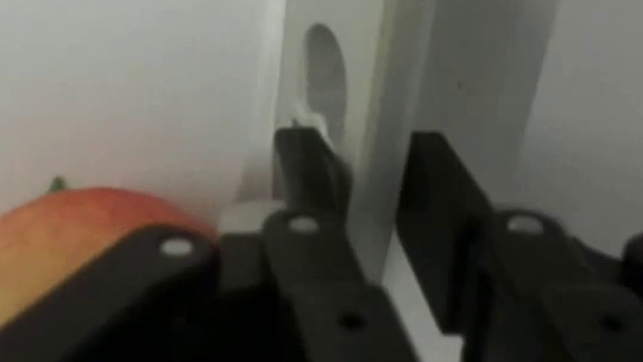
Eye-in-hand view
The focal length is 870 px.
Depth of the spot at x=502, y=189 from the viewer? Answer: approximately 19.9 centimeters
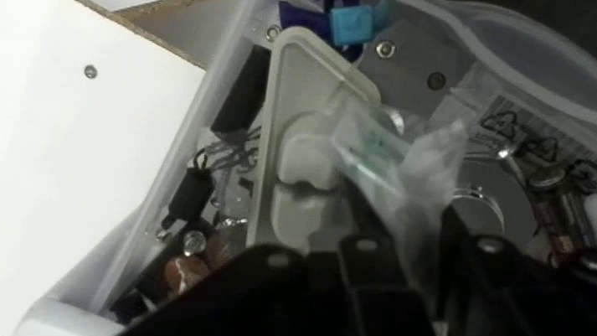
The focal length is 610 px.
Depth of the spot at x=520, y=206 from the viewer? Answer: approximately 19.9 centimeters
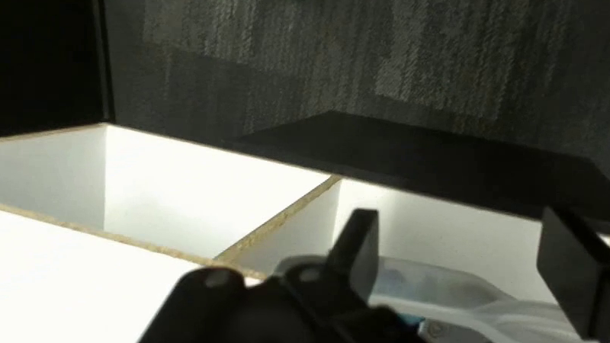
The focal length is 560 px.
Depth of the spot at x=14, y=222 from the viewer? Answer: approximately 39.0 centimeters
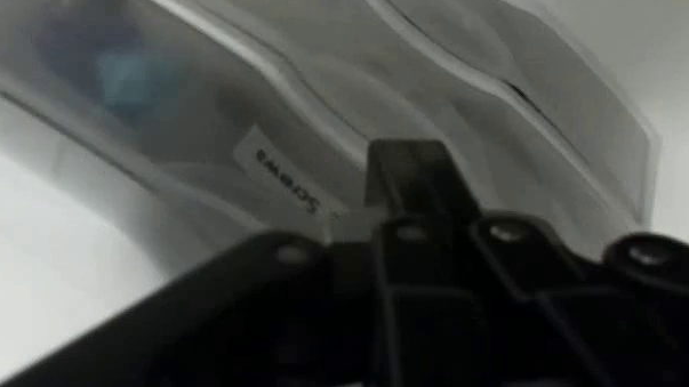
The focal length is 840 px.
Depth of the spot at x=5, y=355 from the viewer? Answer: approximately 17.7 centimeters
